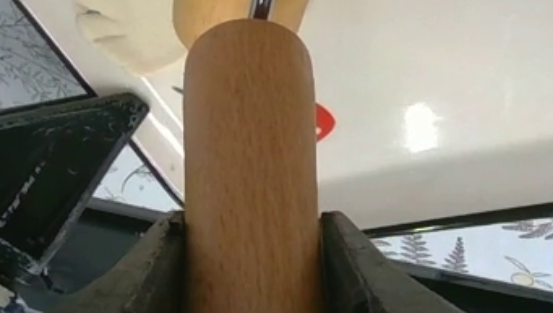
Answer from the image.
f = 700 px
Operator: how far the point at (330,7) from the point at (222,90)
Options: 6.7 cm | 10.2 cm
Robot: 10.2 cm
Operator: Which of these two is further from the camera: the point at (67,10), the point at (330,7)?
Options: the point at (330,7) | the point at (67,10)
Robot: the point at (67,10)
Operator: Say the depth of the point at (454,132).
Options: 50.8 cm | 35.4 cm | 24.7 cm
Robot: 24.7 cm
